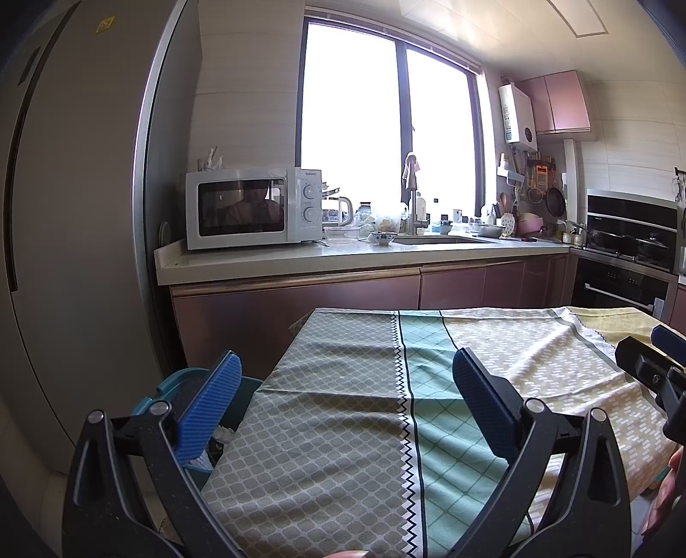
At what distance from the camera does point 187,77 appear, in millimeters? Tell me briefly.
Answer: Point 187,77 appears at a camera distance of 645 millimeters.
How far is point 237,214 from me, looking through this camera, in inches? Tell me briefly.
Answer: The distance between the lens and point 237,214 is 29.3 inches.
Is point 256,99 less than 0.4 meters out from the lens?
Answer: No
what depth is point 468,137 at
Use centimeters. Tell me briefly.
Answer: The z-distance from the camera to point 468,137 is 164.5 centimeters.
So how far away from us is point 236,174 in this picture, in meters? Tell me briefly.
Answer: Along the camera's viewing axis, point 236,174 is 0.708 meters out.
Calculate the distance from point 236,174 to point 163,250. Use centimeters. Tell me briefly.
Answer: Point 163,250 lies at a distance from point 236,174 of about 32.0 centimeters.
